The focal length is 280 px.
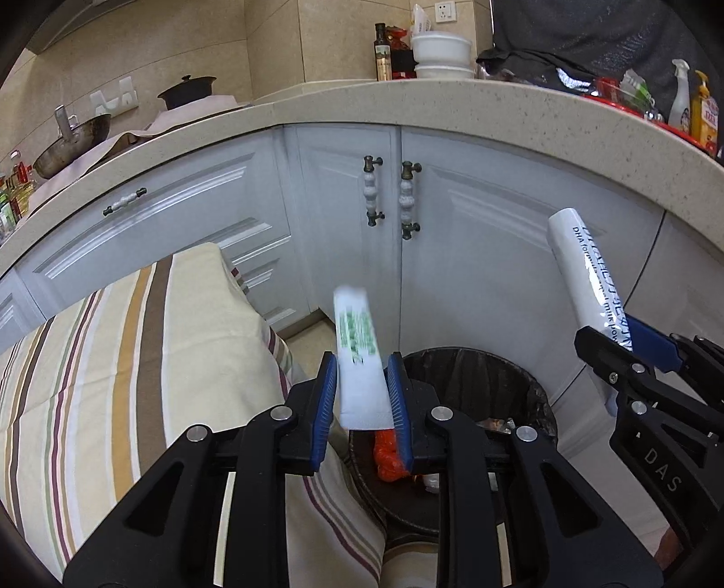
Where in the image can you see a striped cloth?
(113, 362)

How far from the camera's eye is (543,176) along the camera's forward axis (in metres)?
0.216

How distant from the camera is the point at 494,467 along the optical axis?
0.203 ft

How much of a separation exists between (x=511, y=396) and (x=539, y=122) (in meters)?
0.358

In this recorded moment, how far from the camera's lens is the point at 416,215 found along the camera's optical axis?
394 mm

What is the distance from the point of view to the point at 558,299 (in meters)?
0.263

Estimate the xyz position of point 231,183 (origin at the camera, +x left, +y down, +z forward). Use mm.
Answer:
(318, -262, 585)

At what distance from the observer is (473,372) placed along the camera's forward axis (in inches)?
15.12

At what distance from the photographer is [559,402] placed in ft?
1.001

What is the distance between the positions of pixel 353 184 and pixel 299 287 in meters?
0.486

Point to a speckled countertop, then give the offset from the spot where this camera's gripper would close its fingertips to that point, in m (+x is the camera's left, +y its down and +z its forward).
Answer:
(407, 104), offset (-0.052, -0.255, 0.141)

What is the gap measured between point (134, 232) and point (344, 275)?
53.5cm

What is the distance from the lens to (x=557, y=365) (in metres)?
0.294

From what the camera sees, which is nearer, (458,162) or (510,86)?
(510,86)

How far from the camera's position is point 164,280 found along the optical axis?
0.288 meters

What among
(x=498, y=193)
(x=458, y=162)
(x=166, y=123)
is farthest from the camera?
(x=166, y=123)

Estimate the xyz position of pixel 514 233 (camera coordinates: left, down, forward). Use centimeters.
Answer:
(-17.2, -6.7, 28.0)

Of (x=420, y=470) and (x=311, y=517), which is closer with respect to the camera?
(x=420, y=470)

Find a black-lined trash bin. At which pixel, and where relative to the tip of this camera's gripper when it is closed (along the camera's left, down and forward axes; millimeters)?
(534,393), offset (-233, 103, 179)

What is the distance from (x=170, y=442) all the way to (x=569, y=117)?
380 mm
